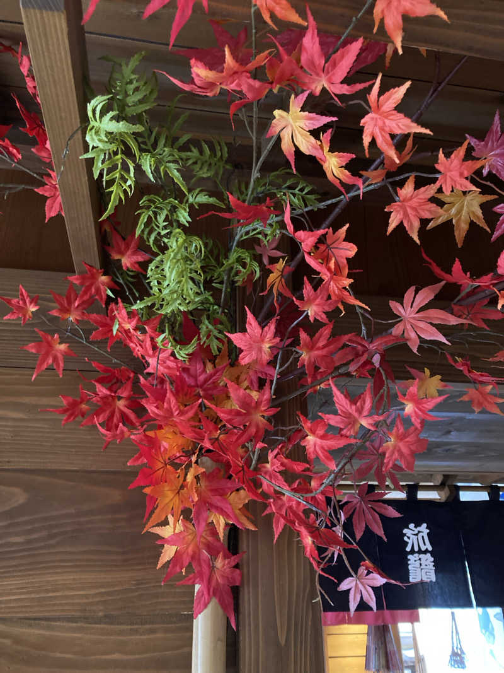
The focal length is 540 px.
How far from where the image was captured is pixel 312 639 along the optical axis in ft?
3.37

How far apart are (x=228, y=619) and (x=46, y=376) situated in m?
0.64

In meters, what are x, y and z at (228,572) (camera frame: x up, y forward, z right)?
(-0.40, 0.91, -0.04)

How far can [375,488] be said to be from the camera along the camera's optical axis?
366 cm

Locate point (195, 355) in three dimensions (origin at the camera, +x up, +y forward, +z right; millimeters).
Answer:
(-30, 857, -90)

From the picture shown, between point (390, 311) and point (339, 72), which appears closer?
point (339, 72)

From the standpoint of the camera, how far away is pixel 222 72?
63cm

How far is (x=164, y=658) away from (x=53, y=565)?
28cm

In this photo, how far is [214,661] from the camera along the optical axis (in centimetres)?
94

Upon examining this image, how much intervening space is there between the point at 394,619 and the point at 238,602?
10.4 feet

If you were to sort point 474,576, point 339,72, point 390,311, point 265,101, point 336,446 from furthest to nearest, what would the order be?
1. point 474,576
2. point 390,311
3. point 265,101
4. point 336,446
5. point 339,72

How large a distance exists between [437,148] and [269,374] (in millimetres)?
887

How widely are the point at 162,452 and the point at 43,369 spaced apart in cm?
37

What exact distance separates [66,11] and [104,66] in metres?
0.66

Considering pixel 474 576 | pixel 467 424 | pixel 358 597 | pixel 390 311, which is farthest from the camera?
pixel 474 576

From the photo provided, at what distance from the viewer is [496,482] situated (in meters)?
3.91

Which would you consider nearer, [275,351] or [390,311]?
[275,351]

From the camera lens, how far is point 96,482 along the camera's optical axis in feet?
3.74

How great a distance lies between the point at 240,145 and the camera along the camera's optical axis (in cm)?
139

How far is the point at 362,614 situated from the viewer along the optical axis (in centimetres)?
374

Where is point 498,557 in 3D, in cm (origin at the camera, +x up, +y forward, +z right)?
(-153, 375, 171)

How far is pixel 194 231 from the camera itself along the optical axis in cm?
141

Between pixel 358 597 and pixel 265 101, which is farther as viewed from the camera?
pixel 265 101
